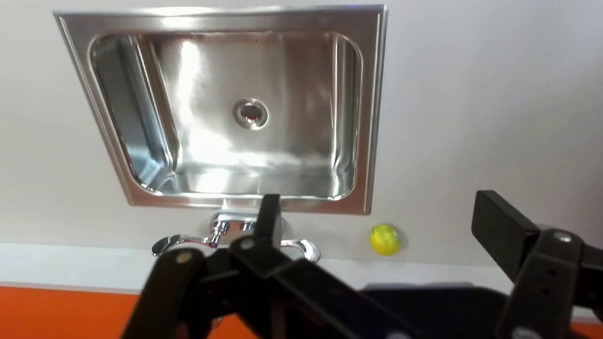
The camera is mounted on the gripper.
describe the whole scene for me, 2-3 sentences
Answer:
A rectangular stainless steel sink is set into a whitish counter, with a chrome faucet beside it that's partly blocked by the gripper. A small round yellow-green object rests on the counter near the faucet. Black gripper fingers cover much of the bottom and right of the view, and there's an orange surface along the bottom edge.
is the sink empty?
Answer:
Yes, it looks empty.
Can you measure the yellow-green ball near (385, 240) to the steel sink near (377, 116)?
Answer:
Around 9.3 inches
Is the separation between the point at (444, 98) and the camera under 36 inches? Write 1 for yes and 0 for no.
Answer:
1
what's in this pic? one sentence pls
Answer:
A wrist-camera view of a stainless steel sink with a chrome faucet, a small yellow-green round object on the pale counter, and black gripper fingers in the foreground.
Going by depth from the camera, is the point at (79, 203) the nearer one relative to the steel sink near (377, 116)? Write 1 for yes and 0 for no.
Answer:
0
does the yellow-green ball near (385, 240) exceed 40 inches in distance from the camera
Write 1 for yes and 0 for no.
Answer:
0
